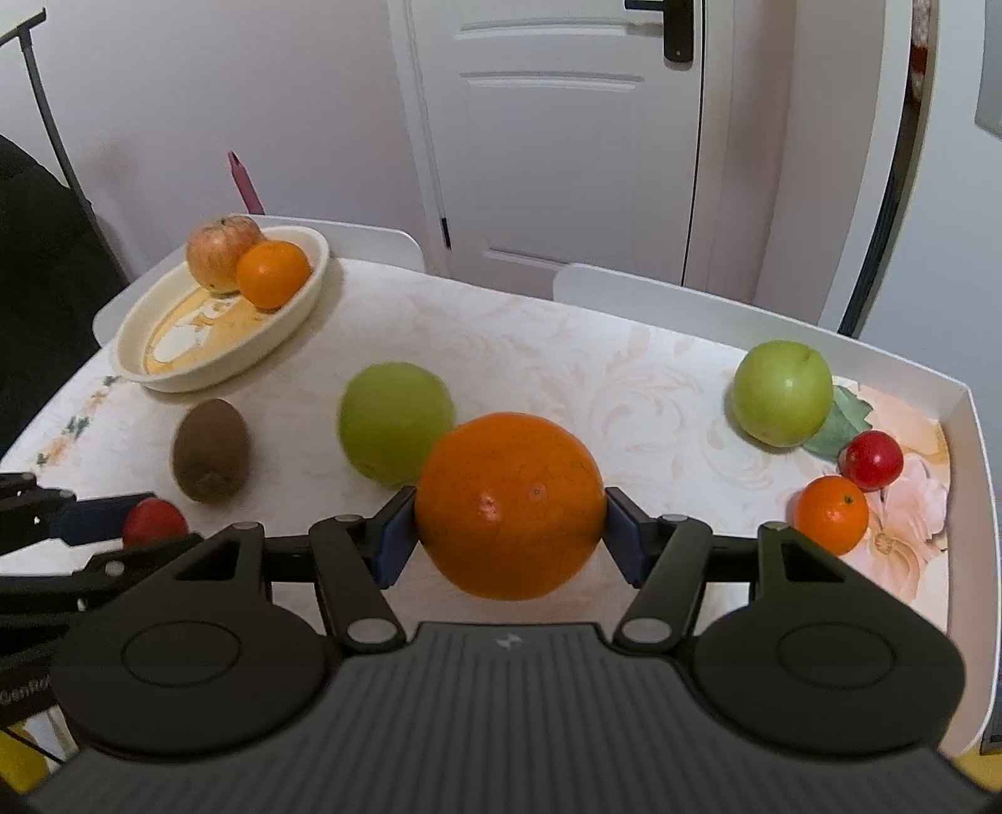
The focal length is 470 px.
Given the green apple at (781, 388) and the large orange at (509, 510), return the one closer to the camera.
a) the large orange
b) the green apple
a
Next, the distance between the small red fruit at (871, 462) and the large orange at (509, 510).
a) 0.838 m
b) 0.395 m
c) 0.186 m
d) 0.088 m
c
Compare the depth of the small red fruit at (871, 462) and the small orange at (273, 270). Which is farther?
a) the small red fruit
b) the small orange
b
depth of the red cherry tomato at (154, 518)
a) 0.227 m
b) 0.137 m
b
